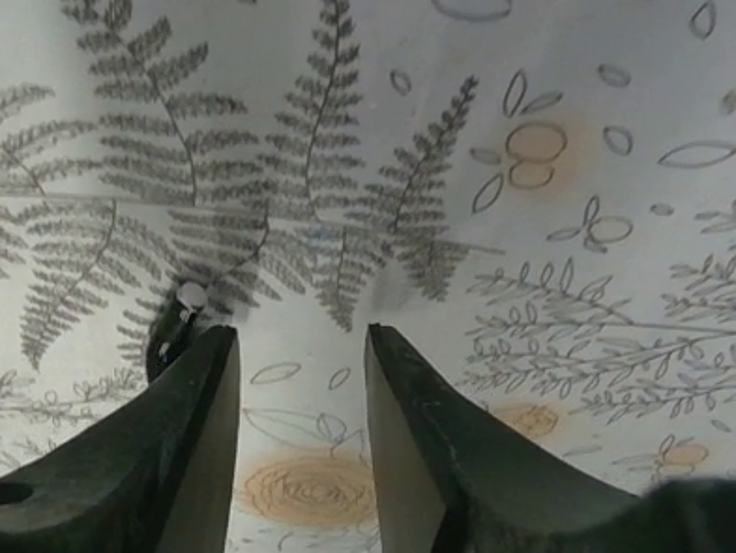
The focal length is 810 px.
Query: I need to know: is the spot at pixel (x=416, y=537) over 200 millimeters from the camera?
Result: Nope.
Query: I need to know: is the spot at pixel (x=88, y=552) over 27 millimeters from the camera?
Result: Yep.
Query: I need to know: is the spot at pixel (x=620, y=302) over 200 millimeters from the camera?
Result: Nope.
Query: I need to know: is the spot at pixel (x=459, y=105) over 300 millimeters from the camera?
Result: Nope.
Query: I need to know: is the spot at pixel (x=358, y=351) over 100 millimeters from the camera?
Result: Yep.
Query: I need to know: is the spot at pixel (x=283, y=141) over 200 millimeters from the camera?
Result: Nope.
